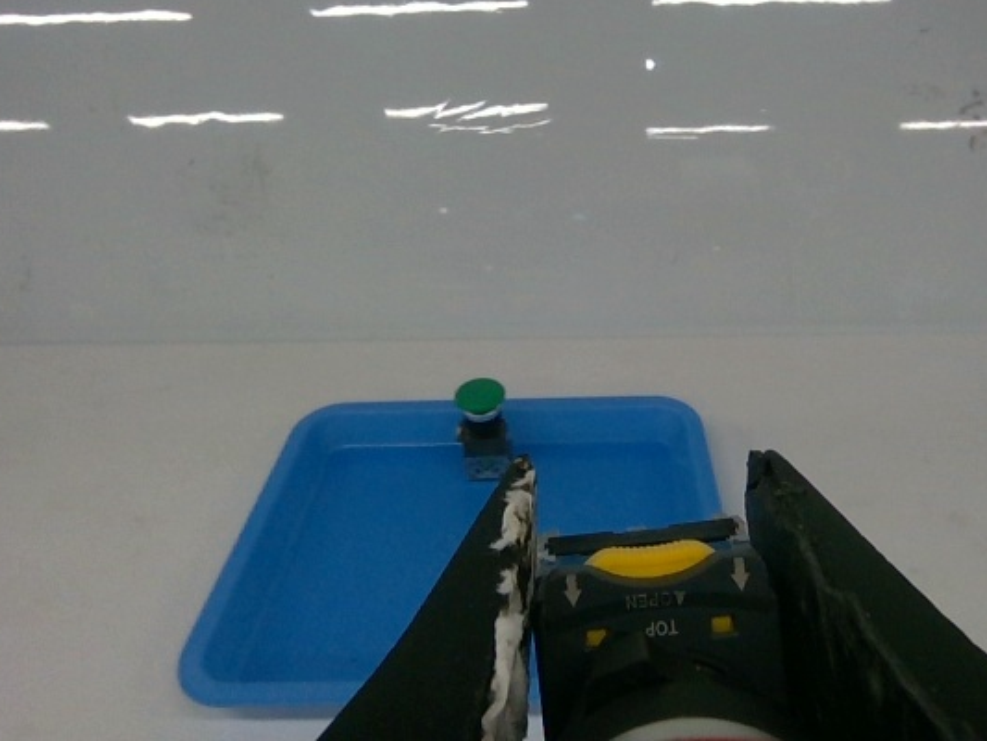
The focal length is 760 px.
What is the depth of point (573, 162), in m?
0.741
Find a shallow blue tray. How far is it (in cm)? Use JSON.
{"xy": [345, 595], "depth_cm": 48.9}
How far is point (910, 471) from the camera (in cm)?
58.3
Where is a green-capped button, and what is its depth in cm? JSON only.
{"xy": [476, 397], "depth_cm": 54.5}
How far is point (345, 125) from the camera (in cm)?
73.7
